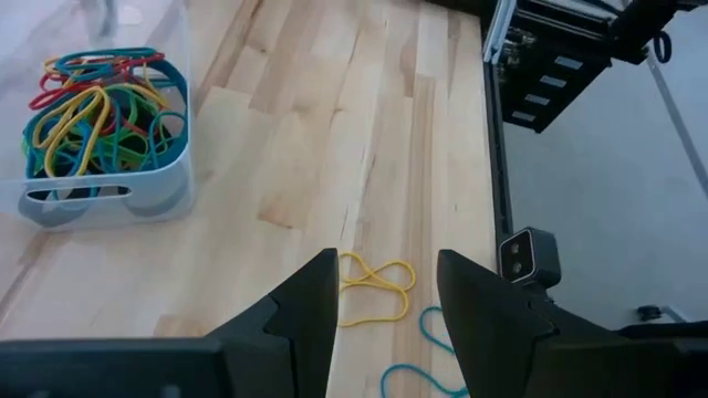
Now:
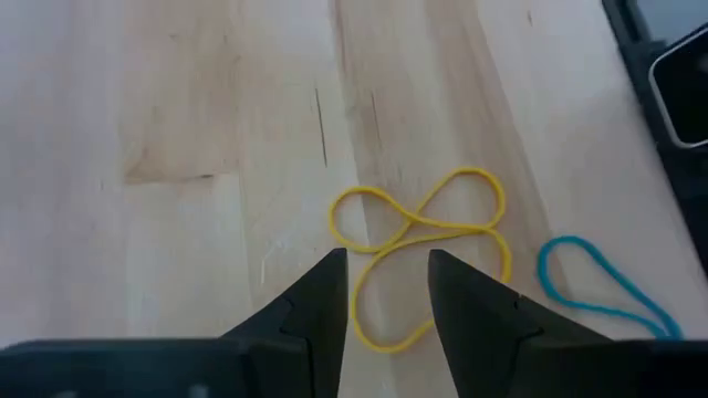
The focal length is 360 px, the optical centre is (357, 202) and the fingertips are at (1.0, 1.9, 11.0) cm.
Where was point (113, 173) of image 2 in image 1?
[253, 212]
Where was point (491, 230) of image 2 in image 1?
[404, 292]
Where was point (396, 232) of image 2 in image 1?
[361, 277]
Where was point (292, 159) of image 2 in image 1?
[327, 232]
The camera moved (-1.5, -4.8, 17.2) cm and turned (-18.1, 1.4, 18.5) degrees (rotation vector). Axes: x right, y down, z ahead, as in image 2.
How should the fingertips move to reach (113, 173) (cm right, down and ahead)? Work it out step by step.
Match in image 1: (253, 212)
Lens distortion: small
Without the rotation = (253, 212) rotated by (18.1, -1.4, -18.5) degrees = (231, 133)
Disparity in x = 231 - 113 = 118 px
Pixels from centre = 231 - 357 = -126 px
Depth = (focal length * move right - pixels from centre * move ahead) / disparity = (360 * (-1.5) - (-126) * 17.2) / 118 = (-540 - (-2167.2)) / 118 = 1627.2 / 118 = 13.8 cm
Right of the camera = (x - centre x) * depth / focal length = (113 - 357) * 13.8 / 360 = -9.4 cm
Down from the camera = (y - centre y) * depth / focal length = (173 - 202) * 13.8 / 360 = -1.1 cm
From the fingertips = (right, down, depth) - fingertips = (-9.4, -1.1, 13.8) - (1.0, 1.9, 11.0) = (-10.4, -3.0, 2.8) cm
Between the fingers? no
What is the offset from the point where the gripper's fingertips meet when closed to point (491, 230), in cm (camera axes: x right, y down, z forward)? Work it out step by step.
Match in image 1: (404, 292)
Lens distortion: small
Without the rotation = (404, 292) rotated by (18.1, -1.4, -18.5) degrees = (402, 161)
Disparity in x = 402 - 491 = -89 px
Pixels from centre = 402 - 357 = 45 px
Depth = (focal length * move right - pixels from centre * move ahead) / disparity = (360 * (-1.5) - 45 * 17.2) / (-89) = (-540 - 774) / (-89) = -1314 / (-89) = 14.8 cm
Right of the camera = (x - centre x) * depth / focal length = (491 - 357) * 14.8 / 360 = 5.5 cm
Down from the camera = (y - centre y) * depth / focal length = (230 - 202) * 14.8 / 360 = 1.2 cm
From the fingertips = (right, down, depth) - fingertips = (5.5, 1.2, 14.8) - (1.0, 1.9, 11.0) = (4.5, -0.7, 3.8) cm
Between the fingers? no
